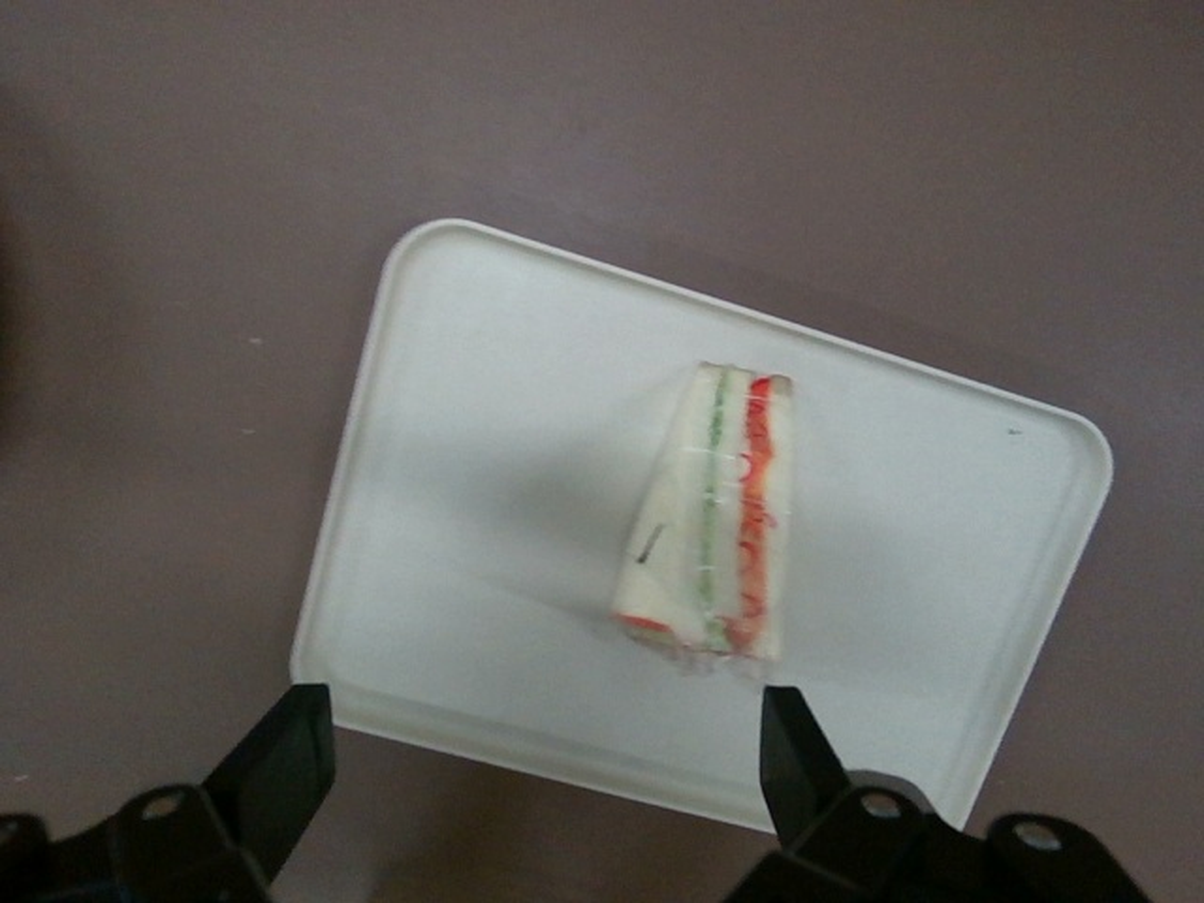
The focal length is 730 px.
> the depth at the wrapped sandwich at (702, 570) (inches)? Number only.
11.8
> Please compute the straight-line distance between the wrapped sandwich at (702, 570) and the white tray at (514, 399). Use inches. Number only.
5.1
